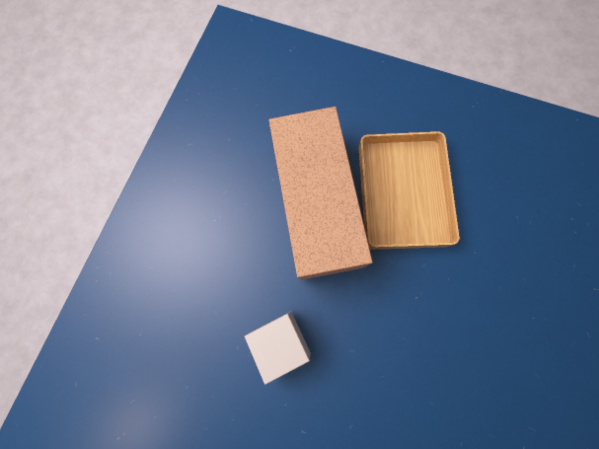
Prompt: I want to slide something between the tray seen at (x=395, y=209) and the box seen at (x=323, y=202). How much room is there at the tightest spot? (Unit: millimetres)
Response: 12

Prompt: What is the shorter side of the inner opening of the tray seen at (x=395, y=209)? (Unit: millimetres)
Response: 120

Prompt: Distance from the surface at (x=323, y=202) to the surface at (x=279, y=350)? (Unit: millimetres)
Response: 190

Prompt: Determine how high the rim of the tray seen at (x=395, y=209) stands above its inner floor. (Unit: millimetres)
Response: 29

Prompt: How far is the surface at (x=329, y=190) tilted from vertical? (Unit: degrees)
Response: 90

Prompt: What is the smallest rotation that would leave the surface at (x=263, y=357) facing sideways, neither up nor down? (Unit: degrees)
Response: 90

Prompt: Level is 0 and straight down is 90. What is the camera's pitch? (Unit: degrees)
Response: 80

